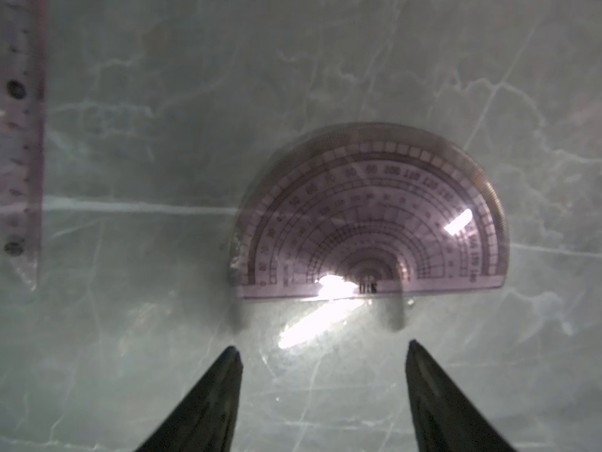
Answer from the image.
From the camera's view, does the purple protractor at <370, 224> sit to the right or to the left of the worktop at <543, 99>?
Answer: left
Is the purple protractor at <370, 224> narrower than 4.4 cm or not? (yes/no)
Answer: no
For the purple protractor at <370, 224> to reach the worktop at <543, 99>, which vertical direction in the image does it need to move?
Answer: up
